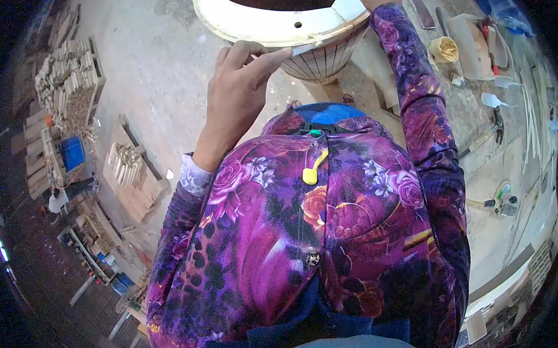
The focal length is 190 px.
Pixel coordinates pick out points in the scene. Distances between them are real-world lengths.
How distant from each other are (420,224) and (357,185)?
70 mm

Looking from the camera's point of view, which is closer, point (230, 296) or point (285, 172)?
point (230, 296)

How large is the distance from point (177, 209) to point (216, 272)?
6.84 inches

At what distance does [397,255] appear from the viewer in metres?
0.12

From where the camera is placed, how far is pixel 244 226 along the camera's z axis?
15.5cm

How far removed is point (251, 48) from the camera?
0.19 m

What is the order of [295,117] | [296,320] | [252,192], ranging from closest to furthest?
[296,320], [252,192], [295,117]

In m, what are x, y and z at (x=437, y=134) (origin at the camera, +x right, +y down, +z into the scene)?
(0.196, -0.051, 0.172)

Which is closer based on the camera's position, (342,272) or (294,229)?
(342,272)

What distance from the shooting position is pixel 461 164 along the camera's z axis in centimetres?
30.3

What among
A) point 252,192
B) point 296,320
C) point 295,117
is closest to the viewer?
point 296,320

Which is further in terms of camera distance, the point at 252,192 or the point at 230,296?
the point at 252,192

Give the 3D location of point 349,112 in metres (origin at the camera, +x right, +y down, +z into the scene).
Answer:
(0.117, -0.103, 0.292)

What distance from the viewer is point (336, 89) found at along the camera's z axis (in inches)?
40.74

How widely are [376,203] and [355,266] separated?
55mm

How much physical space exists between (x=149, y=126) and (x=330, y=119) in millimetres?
1801

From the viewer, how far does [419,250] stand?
0.385ft

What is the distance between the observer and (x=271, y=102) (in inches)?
45.83

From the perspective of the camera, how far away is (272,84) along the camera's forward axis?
3.695 feet

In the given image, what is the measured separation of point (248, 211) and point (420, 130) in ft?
0.74

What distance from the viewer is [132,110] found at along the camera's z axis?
1426 mm

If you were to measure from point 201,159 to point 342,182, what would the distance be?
0.594 ft

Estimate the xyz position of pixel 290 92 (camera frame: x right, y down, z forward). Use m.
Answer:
(0.071, -0.508, 1.118)
